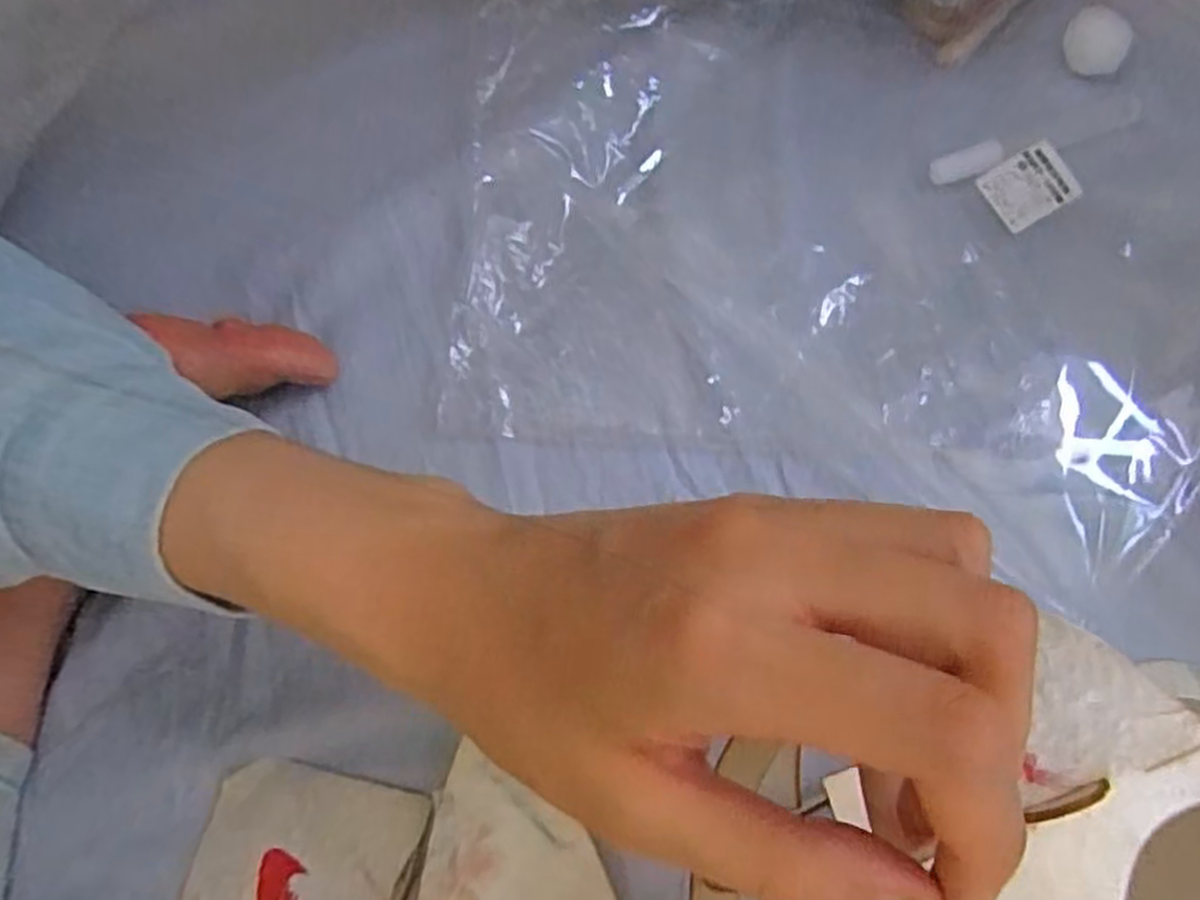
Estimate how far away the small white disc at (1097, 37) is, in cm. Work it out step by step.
Edge pixels: (1097, 5), (1097, 78)
Real size ≈ 3.3 cm
Size in pixels = 78 - 5 = 73 px
Focal length ≈ 840 px
Depth = focal length × real size / size in pixels = 840 × 3.3 / 73 = 38.0 cm
